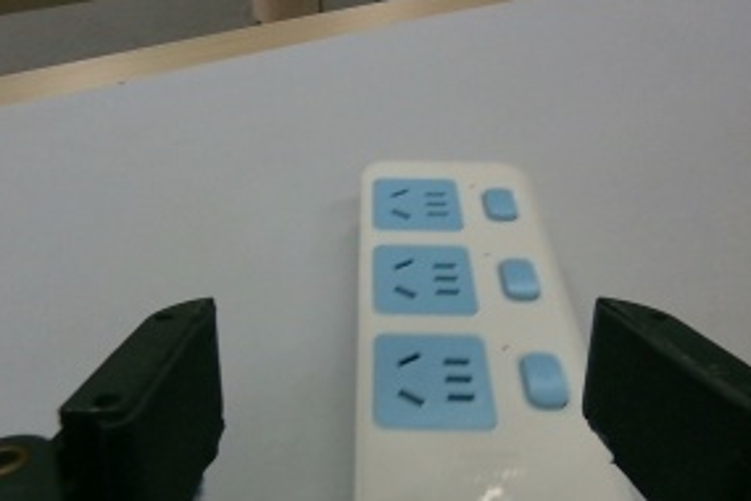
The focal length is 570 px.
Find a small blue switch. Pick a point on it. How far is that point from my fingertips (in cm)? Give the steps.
Where the fingertips would meet: at (407, 333), depth ≈ 11.4 cm
Small blue switch: at (541, 373), depth ≈ 17.6 cm
Forward = object depth − fingertip depth = 17.6 − 11.4 = 6.2 cm
Right of the fingertips ≈ 4.7 cm
Down from the fingertips ≈ 1.6 cm
Distance = √(forward² + right² + down²) = √(6.2² + 4.7² + 1.6²) = 7.9 cm
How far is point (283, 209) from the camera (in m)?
0.271
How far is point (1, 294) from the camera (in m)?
0.230
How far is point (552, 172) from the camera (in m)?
0.297
